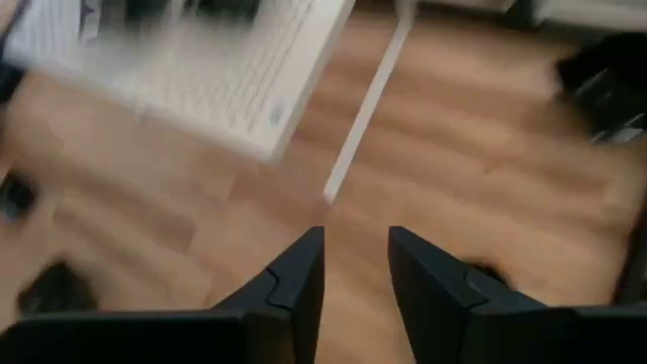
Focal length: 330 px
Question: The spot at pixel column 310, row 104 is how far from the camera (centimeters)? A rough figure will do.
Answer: About 39 centimeters from the camera.

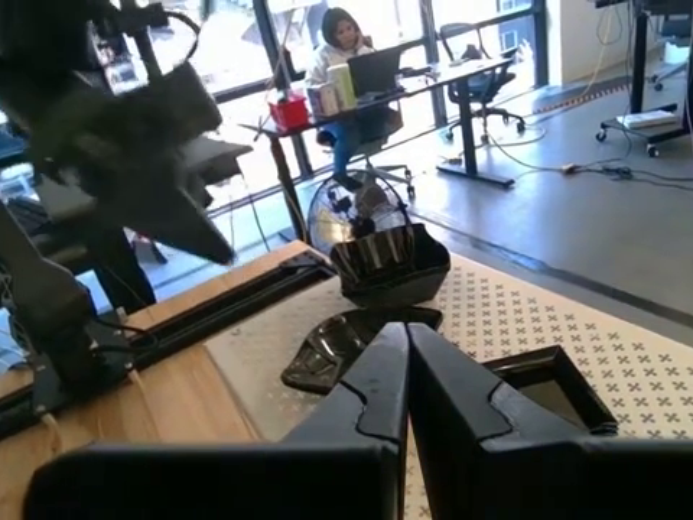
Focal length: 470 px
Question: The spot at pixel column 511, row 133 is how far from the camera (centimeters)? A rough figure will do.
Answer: About 408 centimeters from the camera.

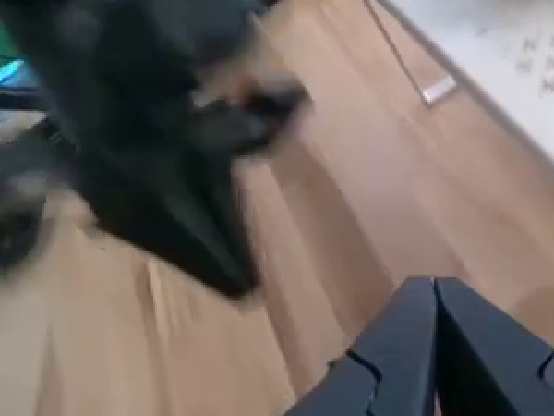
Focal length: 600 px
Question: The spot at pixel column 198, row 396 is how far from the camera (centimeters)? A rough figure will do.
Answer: About 42 centimeters from the camera.

